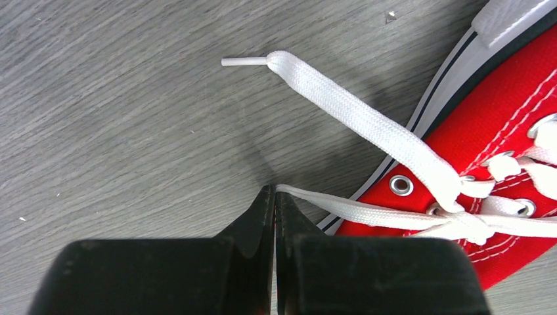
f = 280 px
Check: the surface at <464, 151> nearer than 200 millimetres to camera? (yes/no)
yes

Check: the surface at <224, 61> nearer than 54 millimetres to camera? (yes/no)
no

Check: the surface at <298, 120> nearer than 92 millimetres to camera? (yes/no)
no

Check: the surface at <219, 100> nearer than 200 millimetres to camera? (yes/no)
yes

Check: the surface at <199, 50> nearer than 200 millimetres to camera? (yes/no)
yes

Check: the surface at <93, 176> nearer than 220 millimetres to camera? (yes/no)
yes

